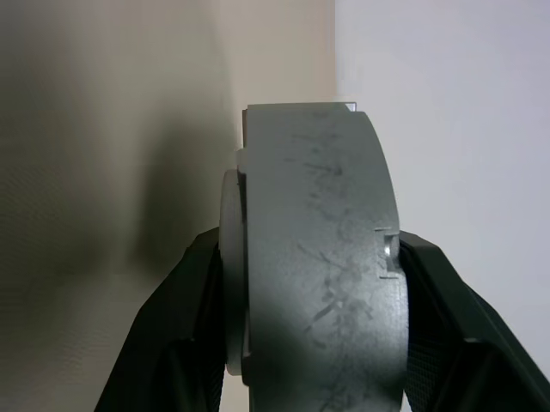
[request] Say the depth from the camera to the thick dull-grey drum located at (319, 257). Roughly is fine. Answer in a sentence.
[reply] The z-distance from the camera to the thick dull-grey drum located at (319, 257) is 63 mm.
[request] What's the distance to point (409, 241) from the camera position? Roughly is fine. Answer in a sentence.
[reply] Seen from the camera, point (409, 241) lies at a depth of 78 mm.
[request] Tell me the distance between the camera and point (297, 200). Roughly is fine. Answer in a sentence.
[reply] From the lens, point (297, 200) is about 67 mm away.
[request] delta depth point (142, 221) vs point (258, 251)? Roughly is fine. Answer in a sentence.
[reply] With point (258, 251) set to zero depth, point (142, 221) sits at 46 mm.
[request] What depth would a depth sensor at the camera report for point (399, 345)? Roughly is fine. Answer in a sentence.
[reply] The camera sees point (399, 345) at a depth of 64 mm.
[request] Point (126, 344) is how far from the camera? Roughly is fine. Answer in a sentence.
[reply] Judging by eye, point (126, 344) is 60 mm from the camera.
